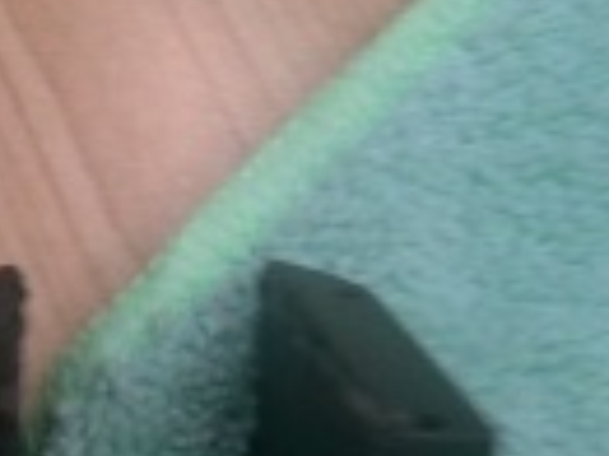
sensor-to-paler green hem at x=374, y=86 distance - 13.4 cm
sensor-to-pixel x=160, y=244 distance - 11.7 cm
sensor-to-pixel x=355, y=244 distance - 10.5 cm
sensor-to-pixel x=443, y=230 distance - 10.8 cm
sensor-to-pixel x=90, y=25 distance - 13.2 cm
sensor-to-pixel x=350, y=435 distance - 7.7 cm
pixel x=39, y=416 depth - 9.2 cm
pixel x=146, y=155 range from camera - 12.6 cm
